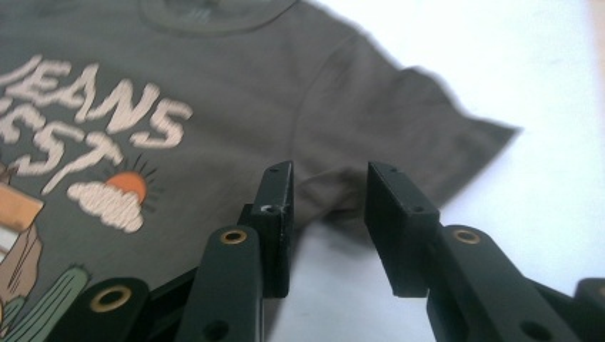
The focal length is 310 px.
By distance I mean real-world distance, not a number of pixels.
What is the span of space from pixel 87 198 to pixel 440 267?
0.532 feet

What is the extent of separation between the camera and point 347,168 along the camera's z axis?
5.80 inches

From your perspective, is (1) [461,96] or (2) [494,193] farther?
(1) [461,96]

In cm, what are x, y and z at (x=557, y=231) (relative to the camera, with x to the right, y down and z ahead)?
(11.6, 2.8, 14.0)

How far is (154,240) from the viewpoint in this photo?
5.59 inches

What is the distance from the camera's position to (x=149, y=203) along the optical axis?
153 millimetres

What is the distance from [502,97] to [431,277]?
0.168 meters

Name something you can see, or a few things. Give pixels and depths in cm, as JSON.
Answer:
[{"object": "T-shirt", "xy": [236, 86], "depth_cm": 20.1}]

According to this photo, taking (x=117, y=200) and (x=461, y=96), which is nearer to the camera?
(x=117, y=200)

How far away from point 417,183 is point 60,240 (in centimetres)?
17.2

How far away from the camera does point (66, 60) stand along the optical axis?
8.73 inches

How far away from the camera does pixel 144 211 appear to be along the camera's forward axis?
0.492ft

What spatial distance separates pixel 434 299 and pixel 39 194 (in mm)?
187

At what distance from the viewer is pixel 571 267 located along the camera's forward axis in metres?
0.131

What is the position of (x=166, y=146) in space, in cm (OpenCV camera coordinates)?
(-7.6, -1.4, 17.3)

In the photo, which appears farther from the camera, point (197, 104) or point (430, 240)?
point (197, 104)

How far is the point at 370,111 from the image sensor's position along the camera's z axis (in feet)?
0.607

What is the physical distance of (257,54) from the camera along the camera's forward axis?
21.9 cm
